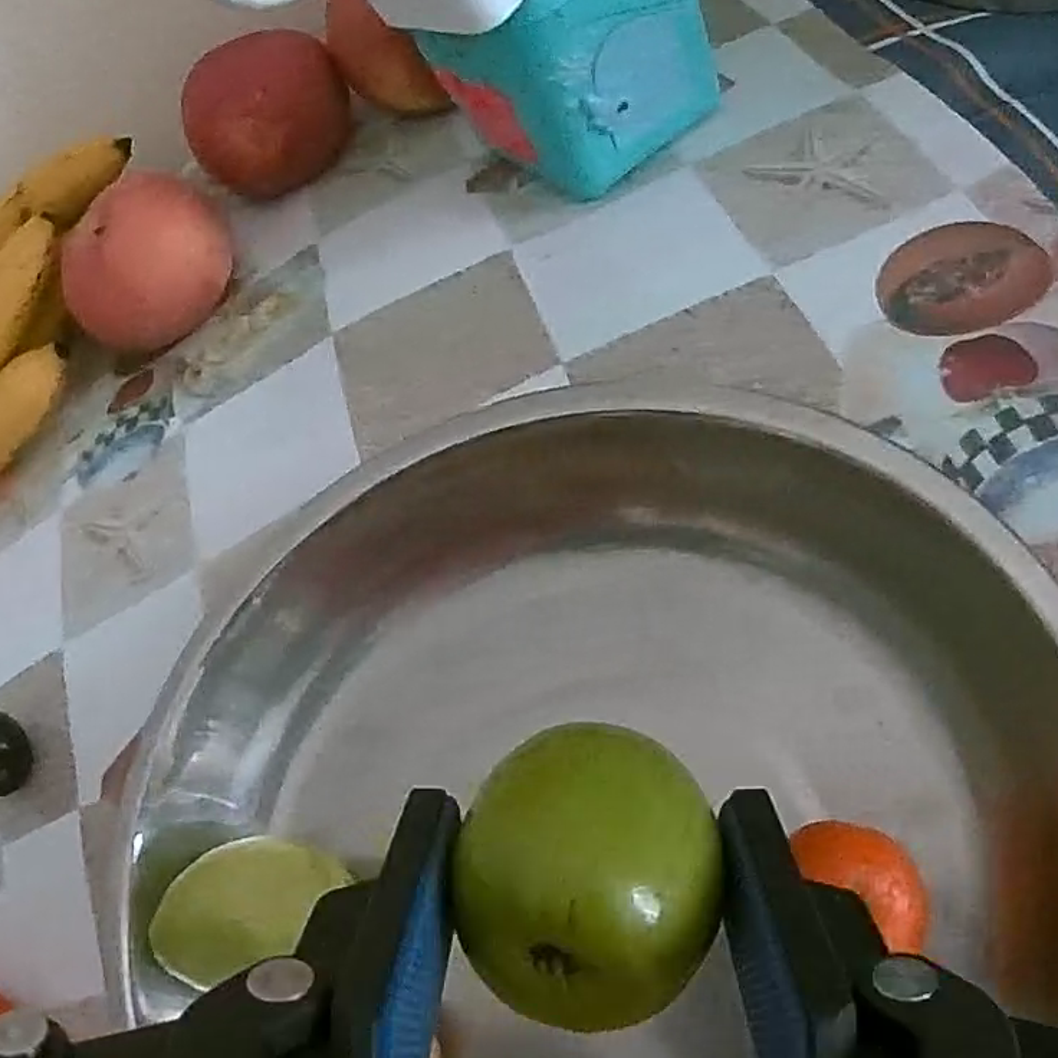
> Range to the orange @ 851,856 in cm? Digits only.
15.0
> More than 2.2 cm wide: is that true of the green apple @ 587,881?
yes
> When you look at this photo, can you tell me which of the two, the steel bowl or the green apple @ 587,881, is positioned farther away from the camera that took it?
steel bowl
